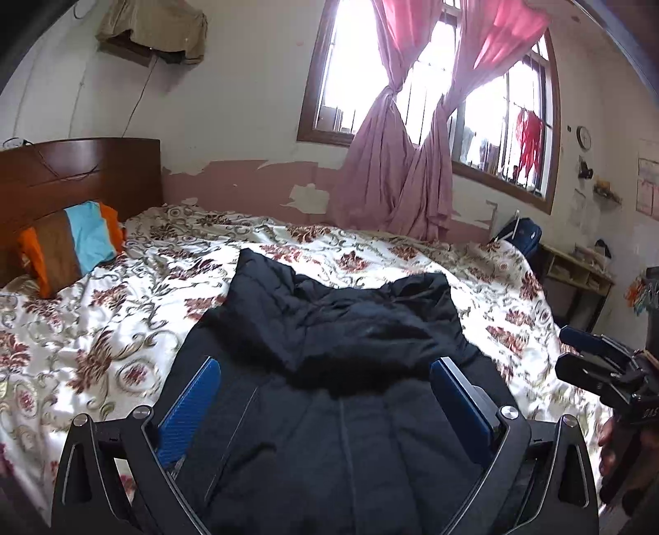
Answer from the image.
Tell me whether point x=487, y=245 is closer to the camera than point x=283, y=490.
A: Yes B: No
B
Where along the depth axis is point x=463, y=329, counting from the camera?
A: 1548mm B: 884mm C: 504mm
C
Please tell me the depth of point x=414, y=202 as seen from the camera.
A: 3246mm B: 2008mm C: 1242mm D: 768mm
C
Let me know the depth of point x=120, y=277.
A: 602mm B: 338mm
A
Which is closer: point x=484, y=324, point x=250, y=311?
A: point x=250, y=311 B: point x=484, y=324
A
